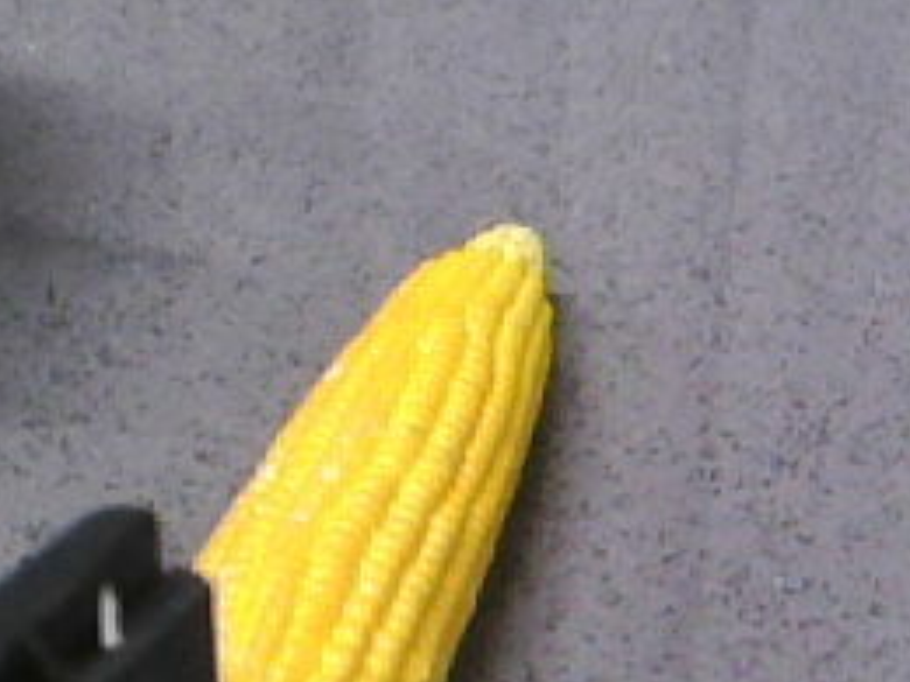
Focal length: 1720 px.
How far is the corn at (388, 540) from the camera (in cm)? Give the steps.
Physical span ~ 4.8 cm
Edge pixels: (249, 486), (481, 576)
Apparent span = sqrt((481 - 249)**2 + (576 - 486)**2) = 249 px
Distance = focal length * physical span / apparent span = 1720 * 4.8 / 249 = 33.2 cm
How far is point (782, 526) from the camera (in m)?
0.397
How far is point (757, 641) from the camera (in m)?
0.366
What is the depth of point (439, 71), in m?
0.574
